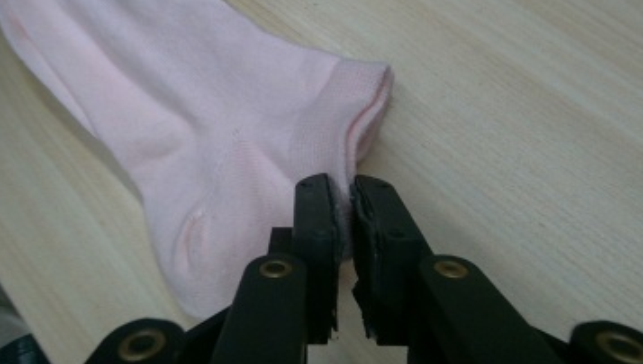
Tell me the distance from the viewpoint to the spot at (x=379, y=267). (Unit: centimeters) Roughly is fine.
7
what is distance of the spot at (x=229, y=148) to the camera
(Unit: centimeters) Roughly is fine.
12
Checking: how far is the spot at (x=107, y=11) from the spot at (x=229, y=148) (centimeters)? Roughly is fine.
8
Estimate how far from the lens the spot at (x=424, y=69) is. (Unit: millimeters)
144
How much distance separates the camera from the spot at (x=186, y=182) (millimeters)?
118
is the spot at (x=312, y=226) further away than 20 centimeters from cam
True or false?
False.
